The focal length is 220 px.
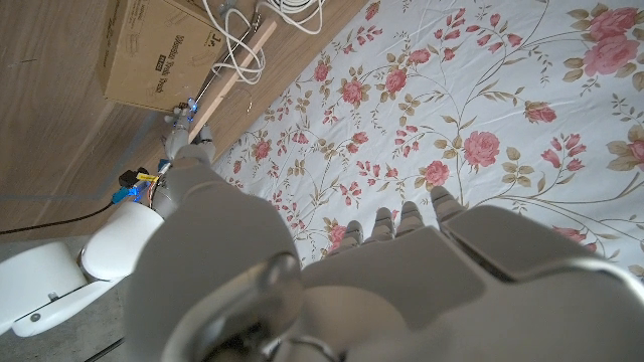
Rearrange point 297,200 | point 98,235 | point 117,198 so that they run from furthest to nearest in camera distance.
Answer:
1. point 297,200
2. point 117,198
3. point 98,235

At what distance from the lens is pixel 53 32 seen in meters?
0.349

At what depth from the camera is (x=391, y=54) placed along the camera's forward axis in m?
0.542

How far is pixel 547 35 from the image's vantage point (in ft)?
1.319

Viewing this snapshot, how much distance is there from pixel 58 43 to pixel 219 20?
256mm

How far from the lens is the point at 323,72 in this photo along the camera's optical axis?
636mm

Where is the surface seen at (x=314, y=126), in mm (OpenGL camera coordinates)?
(-8, 159, -643)

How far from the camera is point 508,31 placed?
1.415ft

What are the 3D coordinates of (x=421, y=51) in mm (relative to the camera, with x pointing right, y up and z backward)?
(236, 281, -509)

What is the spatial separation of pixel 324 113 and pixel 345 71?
0.369 ft

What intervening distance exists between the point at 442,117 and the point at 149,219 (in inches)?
22.60

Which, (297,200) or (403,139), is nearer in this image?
(403,139)

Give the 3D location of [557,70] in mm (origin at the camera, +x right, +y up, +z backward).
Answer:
(422, 186, -393)

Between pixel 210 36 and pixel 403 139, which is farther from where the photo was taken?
pixel 403 139

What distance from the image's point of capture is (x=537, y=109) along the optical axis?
1.329ft

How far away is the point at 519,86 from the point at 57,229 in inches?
48.91

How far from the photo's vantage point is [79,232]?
75.3 cm

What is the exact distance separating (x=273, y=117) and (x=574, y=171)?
0.694 m

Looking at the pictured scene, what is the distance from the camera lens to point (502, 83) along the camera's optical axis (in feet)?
1.414

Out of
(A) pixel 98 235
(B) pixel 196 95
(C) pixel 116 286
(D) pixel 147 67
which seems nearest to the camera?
(A) pixel 98 235

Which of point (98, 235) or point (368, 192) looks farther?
point (368, 192)

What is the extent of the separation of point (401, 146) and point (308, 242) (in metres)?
0.346

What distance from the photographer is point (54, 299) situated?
257mm
